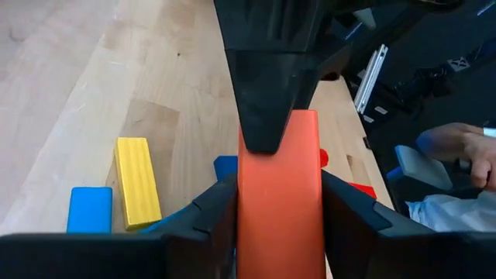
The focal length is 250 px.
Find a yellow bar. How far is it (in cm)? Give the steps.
Pixel: (135, 170)
Endpoints: (130, 138), (144, 227)
Apparent size = √((144 - 130)² + (227 - 138)²) = 90 px
Real size ≈ 7.3 cm
Depth = focal length · real size / apparent size = 250 · 7.3 / 90 = 20.3 cm
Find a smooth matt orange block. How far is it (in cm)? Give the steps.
Pixel: (280, 251)
Endpoints: (239, 194), (321, 194)
Apparent size = 321 - 239 = 82 px
Real size ≈ 2.8 cm
Depth = focal length · real size / apparent size = 250 · 2.8 / 82 = 8.5 cm
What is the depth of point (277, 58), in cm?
8.5
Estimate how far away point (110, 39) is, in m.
0.269
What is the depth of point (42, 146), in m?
0.181
